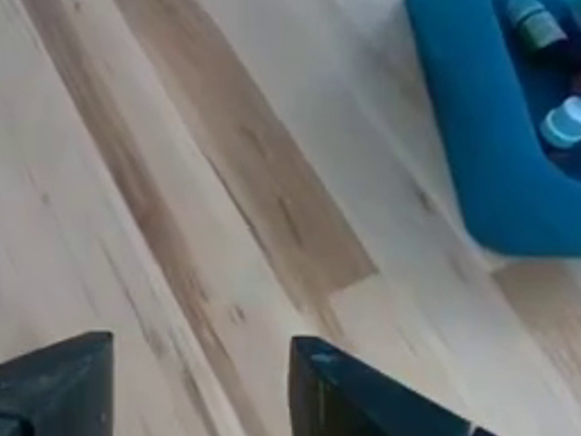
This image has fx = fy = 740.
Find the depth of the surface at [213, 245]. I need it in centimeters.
30.9
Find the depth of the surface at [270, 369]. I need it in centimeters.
28.7
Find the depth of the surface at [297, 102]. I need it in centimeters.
36.2
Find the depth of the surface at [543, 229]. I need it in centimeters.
32.1
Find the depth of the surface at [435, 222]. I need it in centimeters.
34.6
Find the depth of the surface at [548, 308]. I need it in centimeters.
33.7
